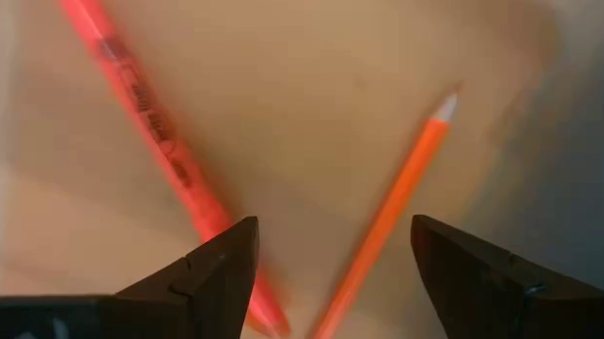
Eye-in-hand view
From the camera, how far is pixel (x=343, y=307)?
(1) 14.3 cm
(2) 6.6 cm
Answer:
(1)
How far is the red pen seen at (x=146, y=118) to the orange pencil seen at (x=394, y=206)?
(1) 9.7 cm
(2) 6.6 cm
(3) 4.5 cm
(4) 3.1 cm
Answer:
(1)
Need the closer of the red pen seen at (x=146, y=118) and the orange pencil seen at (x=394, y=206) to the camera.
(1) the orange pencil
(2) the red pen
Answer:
(2)
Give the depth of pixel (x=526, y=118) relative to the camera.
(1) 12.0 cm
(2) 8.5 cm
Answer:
(1)
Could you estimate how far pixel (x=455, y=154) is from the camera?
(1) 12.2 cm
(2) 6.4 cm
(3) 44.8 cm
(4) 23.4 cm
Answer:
(1)
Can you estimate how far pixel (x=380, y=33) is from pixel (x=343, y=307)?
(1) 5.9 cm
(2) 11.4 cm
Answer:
(2)
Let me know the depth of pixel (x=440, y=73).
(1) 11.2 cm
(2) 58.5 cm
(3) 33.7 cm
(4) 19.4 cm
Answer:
(1)
